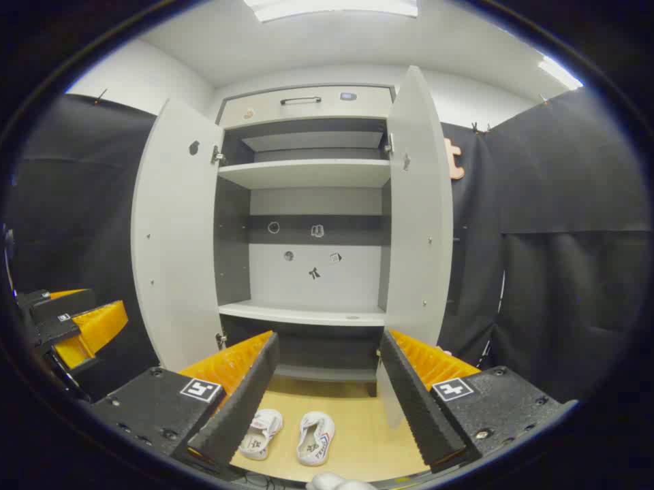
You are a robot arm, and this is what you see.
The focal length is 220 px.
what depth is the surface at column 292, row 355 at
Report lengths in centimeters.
around 62.3 cm
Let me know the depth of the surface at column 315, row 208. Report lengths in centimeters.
around 78.5 cm
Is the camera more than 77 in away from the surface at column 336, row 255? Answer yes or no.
no
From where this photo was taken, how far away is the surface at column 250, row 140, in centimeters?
around 63.2 cm
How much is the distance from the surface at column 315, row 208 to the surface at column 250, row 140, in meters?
around 0.370 m
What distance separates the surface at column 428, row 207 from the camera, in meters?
around 0.282 m
